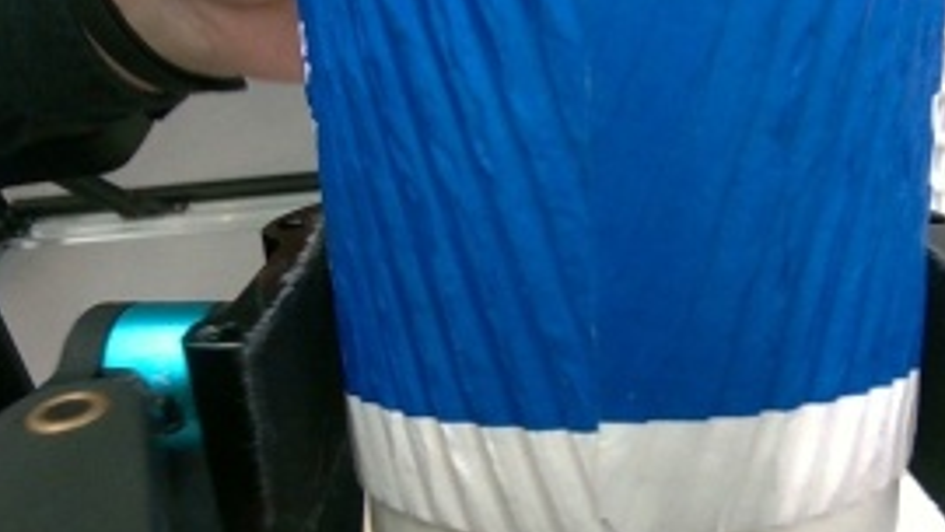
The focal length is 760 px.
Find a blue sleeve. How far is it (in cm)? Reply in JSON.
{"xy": [607, 134], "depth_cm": 6.2}
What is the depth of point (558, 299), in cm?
6.7
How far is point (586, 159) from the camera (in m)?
0.062
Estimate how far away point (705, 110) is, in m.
0.061
